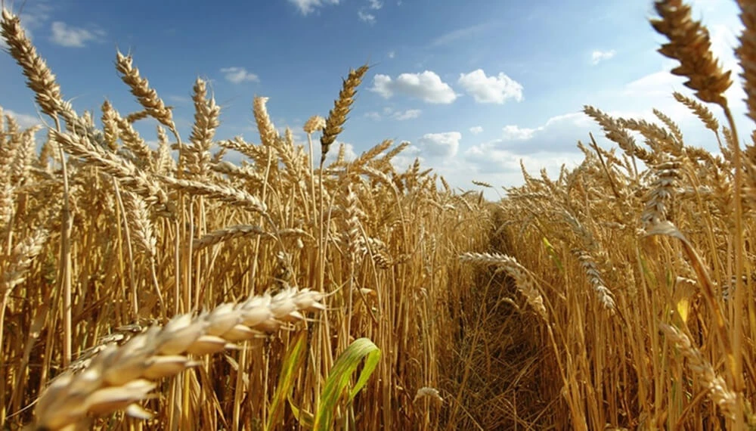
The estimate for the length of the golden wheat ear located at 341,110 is 86 millimetres.
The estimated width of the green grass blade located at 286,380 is 12 millimetres.
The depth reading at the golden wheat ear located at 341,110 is 392 millimetres.
